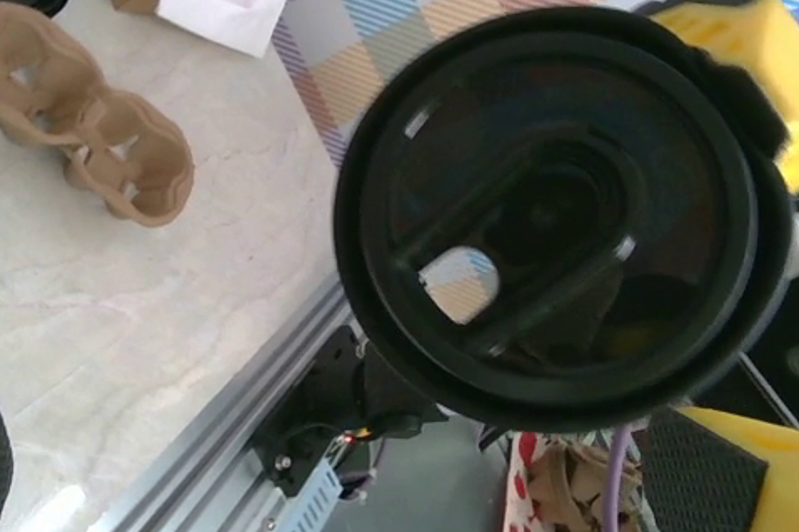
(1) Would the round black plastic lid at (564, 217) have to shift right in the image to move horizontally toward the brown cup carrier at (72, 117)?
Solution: no
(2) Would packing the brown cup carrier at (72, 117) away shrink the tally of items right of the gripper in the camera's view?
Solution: no
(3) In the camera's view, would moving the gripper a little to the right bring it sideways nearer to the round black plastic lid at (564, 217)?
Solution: yes
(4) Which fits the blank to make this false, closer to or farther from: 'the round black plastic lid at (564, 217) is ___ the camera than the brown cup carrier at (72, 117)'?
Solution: farther from
